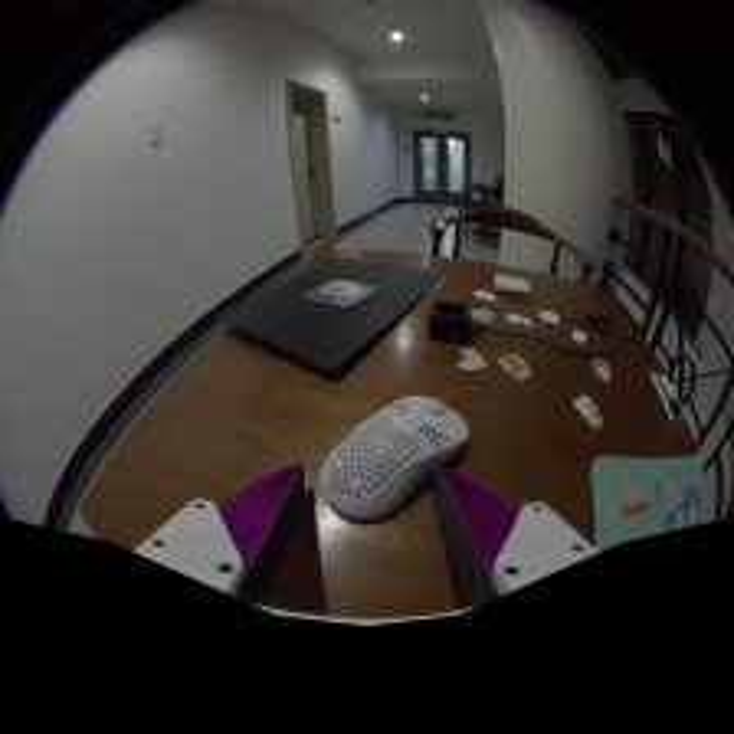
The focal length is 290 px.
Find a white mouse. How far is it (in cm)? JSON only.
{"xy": [375, 470], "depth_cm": 16.8}
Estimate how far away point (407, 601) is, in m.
0.129
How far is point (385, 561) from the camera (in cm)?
15.3
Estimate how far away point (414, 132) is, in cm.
480.4
